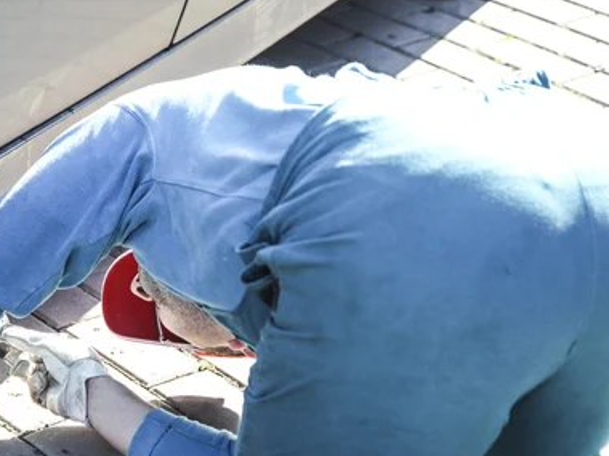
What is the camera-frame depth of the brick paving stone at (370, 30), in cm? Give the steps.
Edge pixels: (324, 15), (429, 37)
True size parallel to the image plane ≈ 36.9 cm
Size in the image = √((429 − 324)² + (37 − 15)²) = 107 px
Focal length ≈ 1530 px
Distance = focal length × true size ÷ size in the image = 1530 × 36.9 ÷ 107 = 527.6 cm
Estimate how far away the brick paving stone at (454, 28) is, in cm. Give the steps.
Edge pixels: (414, 12), (503, 40)
True size parallel to the image plane ≈ 31.9 cm
Size in the image = √((503 − 414)² + (40 − 12)²) = 93 px
Distance = focal length × true size ÷ size in the image = 1530 × 31.9 ÷ 93 = 524.8 cm
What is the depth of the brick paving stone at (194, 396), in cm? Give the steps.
Edge pixels: (157, 387), (239, 417)
True size parallel to the image plane ≈ 19.2 cm
Size in the image = √((239 − 157)² + (417 − 387)²) = 87 px
Distance = focal length × true size ÷ size in the image = 1530 × 19.2 ÷ 87 = 337.7 cm
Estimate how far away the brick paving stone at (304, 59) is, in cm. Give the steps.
Edge pixels: (250, 62), (346, 60)
True size parallel to the image plane ≈ 31.1 cm
Size in the image = √((346 − 250)² + (62 − 60)²) = 96 px
Distance = focal length × true size ÷ size in the image = 1530 × 31.1 ÷ 96 = 495.7 cm
